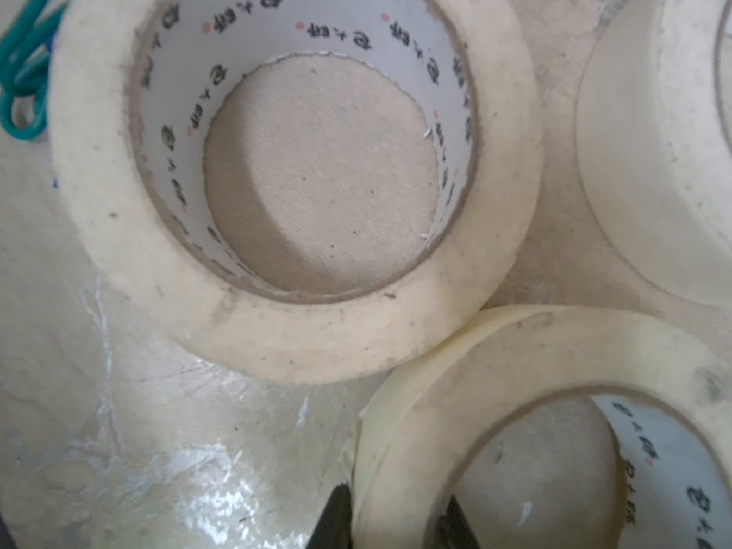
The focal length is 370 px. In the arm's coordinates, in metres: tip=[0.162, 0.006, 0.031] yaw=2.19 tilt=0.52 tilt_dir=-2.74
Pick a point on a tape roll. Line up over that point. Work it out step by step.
Tape roll: at (157, 45)
Spot straight below the gripper: (395, 508)
Offset right in the picture ≈ -0.056 m
Offset up in the picture ≈ 0.106 m
Picture right, in the arm's axes = (cos(yaw), sin(yaw)) = (cos(2.19), sin(2.19)) = (-0.580, 0.814)
Picture up, in the arm's axes = (-sin(yaw), cos(yaw)) = (-0.814, -0.580)
Move = offset right × picture right + offset up × picture up = -0.056 × (-0.580, 0.814) + 0.106 × (-0.814, -0.580) = (-0.054, -0.107) m
Goal = tip + move = (0.162, 0.006) + (-0.054, -0.107) = (0.108, -0.101) m
Length of the move = √((-0.054)² + (-0.107)²) = 0.120 m
Lined up to begin with (within 0.02 m)? 0.120 ≥ 0.02, so no
